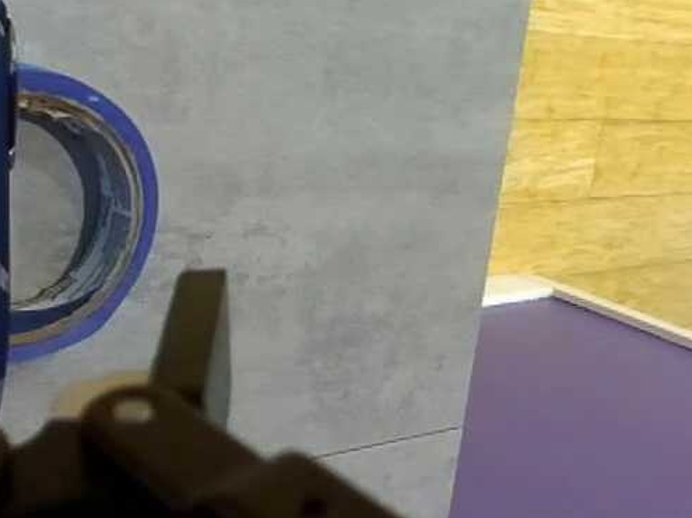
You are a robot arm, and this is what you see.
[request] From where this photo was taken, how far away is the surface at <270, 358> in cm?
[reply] 43.2 centimetres.
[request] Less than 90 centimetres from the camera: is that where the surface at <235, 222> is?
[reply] Yes.
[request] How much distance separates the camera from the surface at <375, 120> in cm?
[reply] 43.1 centimetres.
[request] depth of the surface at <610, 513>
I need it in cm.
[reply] 113.2 centimetres.
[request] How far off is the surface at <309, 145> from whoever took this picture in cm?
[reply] 41.3 centimetres.
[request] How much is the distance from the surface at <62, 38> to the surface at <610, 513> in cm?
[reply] 94.7 centimetres.
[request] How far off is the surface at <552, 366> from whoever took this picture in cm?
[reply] 152.2 centimetres.
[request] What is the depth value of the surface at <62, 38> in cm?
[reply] 33.5 centimetres.
